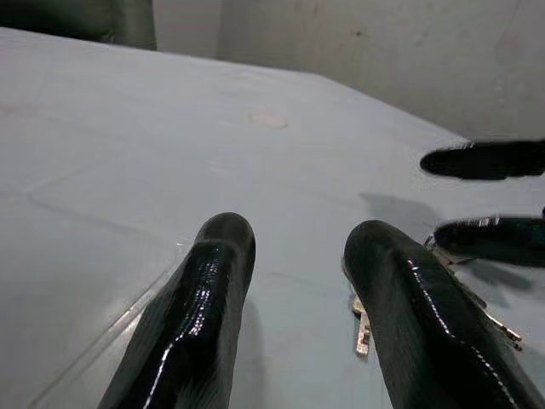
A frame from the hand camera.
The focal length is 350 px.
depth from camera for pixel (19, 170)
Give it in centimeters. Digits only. 21.9
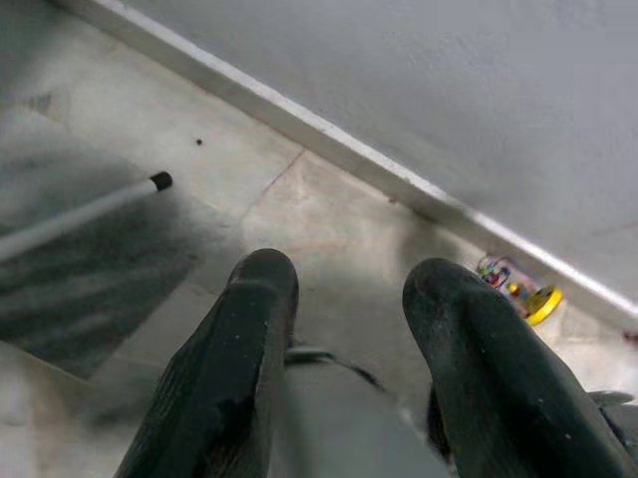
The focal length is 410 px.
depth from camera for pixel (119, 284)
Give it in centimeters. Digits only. 61.6
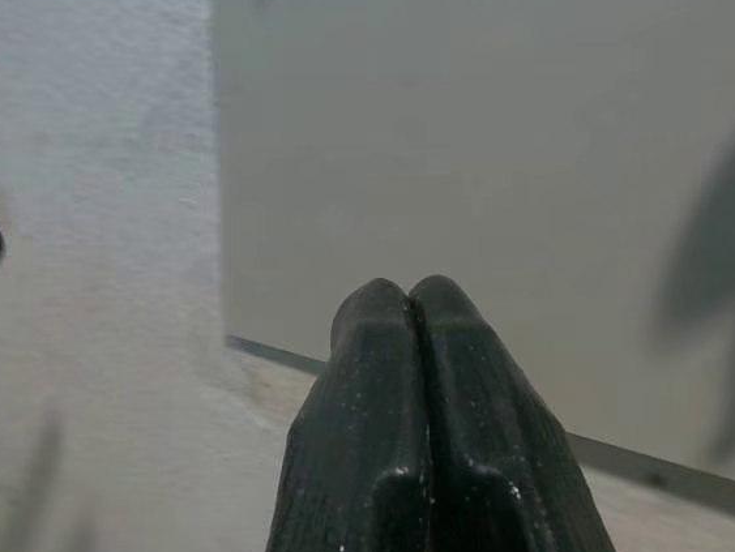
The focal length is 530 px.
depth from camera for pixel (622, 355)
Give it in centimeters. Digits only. 13.0
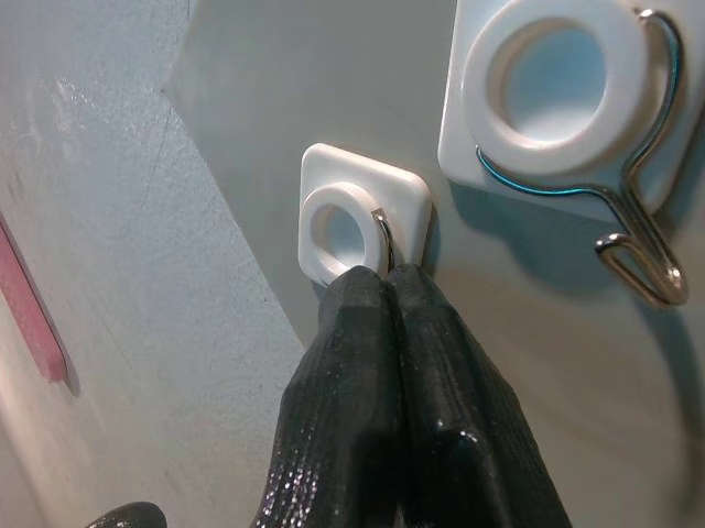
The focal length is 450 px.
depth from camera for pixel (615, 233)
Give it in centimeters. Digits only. 7.8
